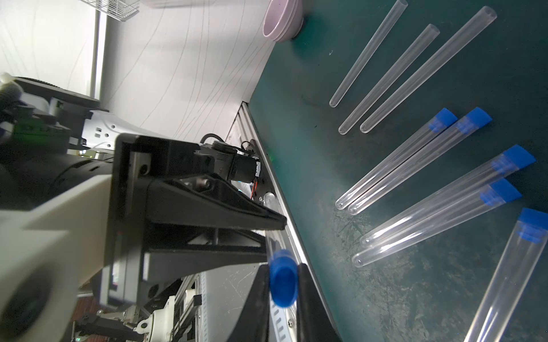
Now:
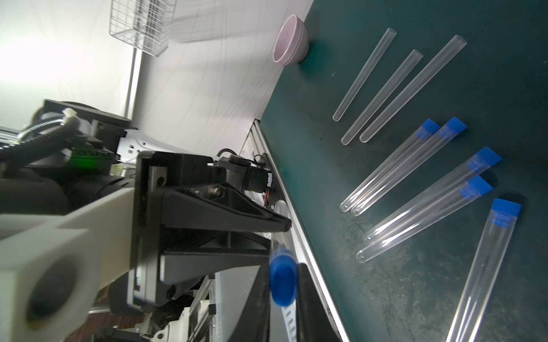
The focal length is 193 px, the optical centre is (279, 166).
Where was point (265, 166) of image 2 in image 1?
[253, 154]
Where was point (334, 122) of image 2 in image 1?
[331, 109]
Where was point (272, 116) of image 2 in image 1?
[261, 99]
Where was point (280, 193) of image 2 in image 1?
[269, 185]
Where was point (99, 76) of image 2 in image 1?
[55, 43]
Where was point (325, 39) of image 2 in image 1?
[323, 11]
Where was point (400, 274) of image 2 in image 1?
[402, 283]
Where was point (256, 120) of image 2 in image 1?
[244, 102]
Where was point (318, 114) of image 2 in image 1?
[313, 98]
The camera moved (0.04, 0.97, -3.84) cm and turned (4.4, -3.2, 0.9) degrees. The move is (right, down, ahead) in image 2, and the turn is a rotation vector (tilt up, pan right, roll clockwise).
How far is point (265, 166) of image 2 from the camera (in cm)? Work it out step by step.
Match in image 1: (253, 154)
Lens distortion: small
With the camera's turn undone = (253, 154) rotated by (-4.4, 3.2, -0.9) degrees = (264, 169)
Disparity in y = 169 − 166 = 3 px, too small to triangulate
Depth ≈ 53.4 cm
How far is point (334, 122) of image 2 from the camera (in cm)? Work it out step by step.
Match in image 1: (331, 109)
Lens distortion: small
With the camera's turn undone = (331, 109) rotated by (-4.4, 3.2, -0.9) degrees = (341, 123)
Disparity in x = 341 − 334 = 7 px, too small to triangulate
Depth ≈ 36.3 cm
